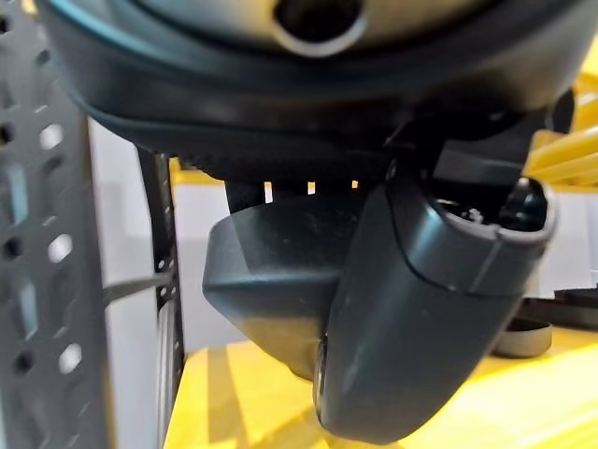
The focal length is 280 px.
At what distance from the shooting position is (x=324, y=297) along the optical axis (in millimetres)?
83

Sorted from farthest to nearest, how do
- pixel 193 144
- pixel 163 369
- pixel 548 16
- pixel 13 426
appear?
pixel 163 369 → pixel 13 426 → pixel 193 144 → pixel 548 16

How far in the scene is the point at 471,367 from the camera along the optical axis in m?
0.071

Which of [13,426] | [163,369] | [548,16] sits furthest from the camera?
[163,369]

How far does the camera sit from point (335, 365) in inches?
3.26

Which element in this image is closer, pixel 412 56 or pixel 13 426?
pixel 412 56

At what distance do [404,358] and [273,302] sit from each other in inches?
1.57

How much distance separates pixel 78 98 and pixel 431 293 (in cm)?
8.2

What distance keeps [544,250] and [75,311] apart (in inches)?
8.86

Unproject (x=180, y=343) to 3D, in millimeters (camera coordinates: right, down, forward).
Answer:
(-265, 209, 572)

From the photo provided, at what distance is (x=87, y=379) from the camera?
0.171 metres

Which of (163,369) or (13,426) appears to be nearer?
(13,426)

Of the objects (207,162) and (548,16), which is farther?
(207,162)

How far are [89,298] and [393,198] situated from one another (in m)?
0.195

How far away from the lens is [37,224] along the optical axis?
167mm

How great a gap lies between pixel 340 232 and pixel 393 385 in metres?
0.044

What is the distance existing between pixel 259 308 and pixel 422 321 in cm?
4.8

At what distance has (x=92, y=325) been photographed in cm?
17.3

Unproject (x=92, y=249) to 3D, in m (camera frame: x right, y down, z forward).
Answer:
(-0.136, 0.006, 0.175)

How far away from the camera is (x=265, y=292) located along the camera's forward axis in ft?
0.281

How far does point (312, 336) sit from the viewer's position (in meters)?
0.094

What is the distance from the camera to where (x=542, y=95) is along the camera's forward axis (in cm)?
5.0

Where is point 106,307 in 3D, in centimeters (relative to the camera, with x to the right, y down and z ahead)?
(-13.0, 4.2, 17.8)
